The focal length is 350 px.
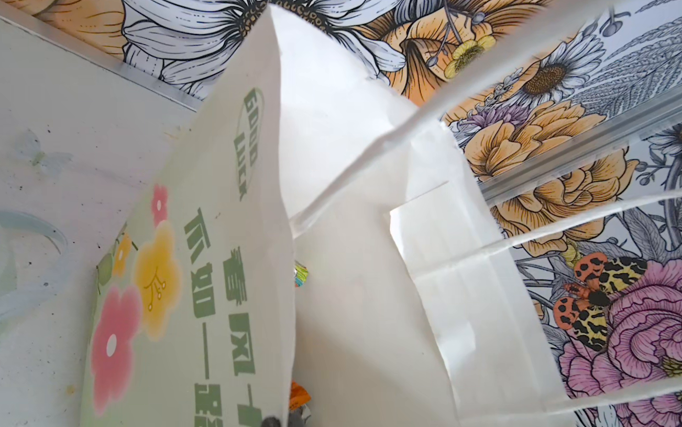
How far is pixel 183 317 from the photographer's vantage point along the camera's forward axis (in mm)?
127

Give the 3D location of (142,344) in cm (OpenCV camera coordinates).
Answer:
(-9.5, 5.8, 15.2)

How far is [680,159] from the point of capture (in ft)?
2.173

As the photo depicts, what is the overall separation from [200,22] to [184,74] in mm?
75

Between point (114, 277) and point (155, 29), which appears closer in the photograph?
point (114, 277)

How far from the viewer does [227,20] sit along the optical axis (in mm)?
397

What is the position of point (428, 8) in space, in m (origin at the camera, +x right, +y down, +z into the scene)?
(0.095, -0.219, 0.444)

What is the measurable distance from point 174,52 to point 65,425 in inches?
14.94

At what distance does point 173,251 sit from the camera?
14.5cm

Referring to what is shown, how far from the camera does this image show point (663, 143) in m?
0.671

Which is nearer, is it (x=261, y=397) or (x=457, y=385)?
(x=261, y=397)

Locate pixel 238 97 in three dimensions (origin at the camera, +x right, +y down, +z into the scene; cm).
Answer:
(-3.8, -3.9, 12.6)

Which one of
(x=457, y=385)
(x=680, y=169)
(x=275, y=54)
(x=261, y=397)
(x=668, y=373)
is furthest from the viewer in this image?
(x=680, y=169)

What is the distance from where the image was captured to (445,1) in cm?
44.3

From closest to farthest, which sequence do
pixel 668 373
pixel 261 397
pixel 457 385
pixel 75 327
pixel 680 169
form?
pixel 261 397 < pixel 457 385 < pixel 75 327 < pixel 668 373 < pixel 680 169

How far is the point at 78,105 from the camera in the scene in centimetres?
32.3

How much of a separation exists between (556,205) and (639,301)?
0.631 feet

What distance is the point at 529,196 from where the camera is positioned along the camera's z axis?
77.7 cm

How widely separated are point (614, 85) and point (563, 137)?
0.359 ft

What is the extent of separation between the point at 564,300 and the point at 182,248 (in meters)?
0.741

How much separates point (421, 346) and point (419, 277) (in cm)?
3.9

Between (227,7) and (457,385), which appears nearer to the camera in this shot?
(457,385)

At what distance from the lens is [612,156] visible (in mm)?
705
